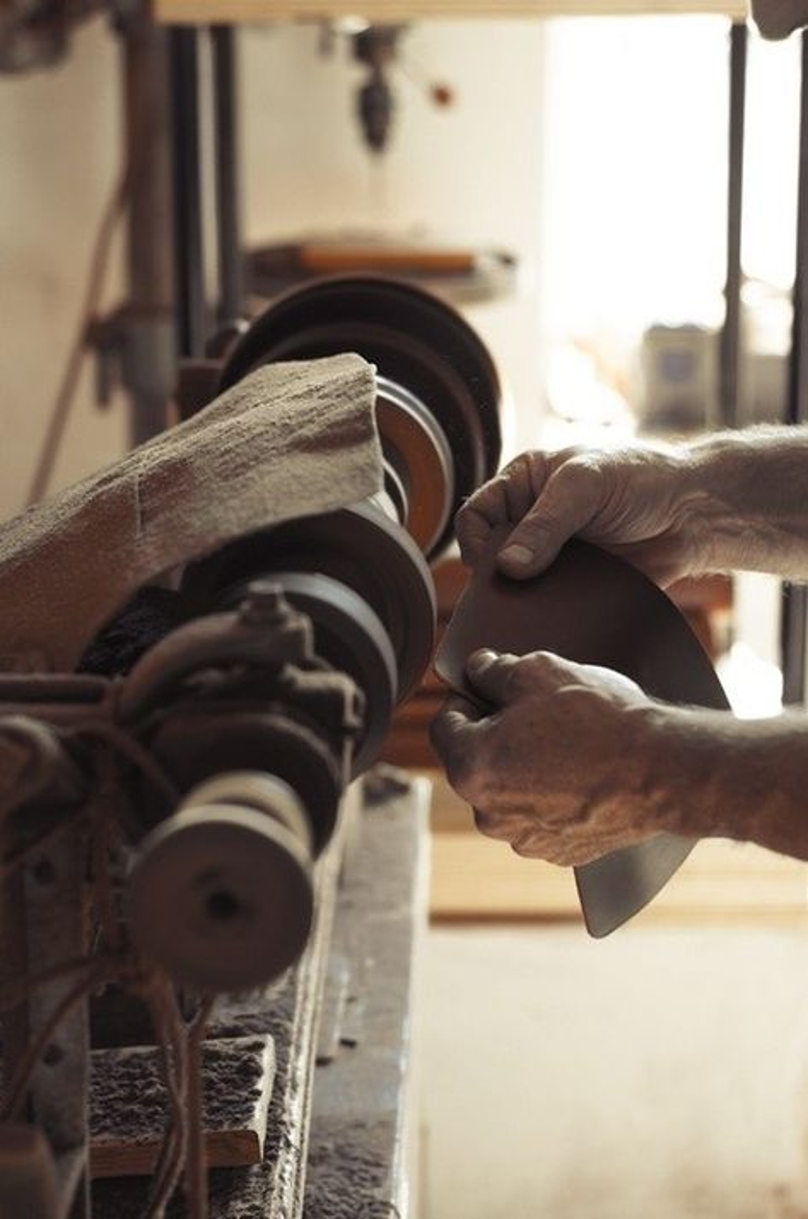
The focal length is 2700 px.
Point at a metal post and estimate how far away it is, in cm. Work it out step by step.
Pixel: (147, 228)
Opposite edges: (144, 5), (151, 436)
Size in the image = sqrt((151 - 144)**2 + (436 - 5)**2) = 431 px
True size ~ 48.0 cm
Distance = focal length * true size / size in the image = 2700 * 48.0 / 431 = 300.7 cm
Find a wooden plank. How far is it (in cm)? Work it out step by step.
Pixel: (147, 1105)
Opposite edges: (91, 1122), (270, 1088)
Size in the image = sqrt((270 - 91)**2 + (1122 - 1088)**2) = 182 px
True size ~ 10.2 cm
Distance = focal length * true size / size in the image = 2700 * 10.2 / 182 = 151.3 cm
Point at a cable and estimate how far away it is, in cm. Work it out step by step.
Pixel: (79, 341)
Opposite edges: (31, 505), (127, 170)
Size in the image = sqrt((127 - 31)**2 + (505 - 170)**2) = 348 px
True size ~ 37.1 cm
Distance = focal length * true size / size in the image = 2700 * 37.1 / 348 = 287.8 cm
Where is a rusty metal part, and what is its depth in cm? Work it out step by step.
Pixel: (398, 358)
Opposite edges: (282, 296), (497, 423)
Size in the image = sqrt((497 - 282)**2 + (423 - 296)**2) = 250 px
True size ~ 16.0 cm
Distance = focal length * true size / size in the image = 2700 * 16.0 / 250 = 172.8 cm
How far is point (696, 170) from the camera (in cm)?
399.7
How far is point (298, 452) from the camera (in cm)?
141.6
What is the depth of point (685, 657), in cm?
160.3
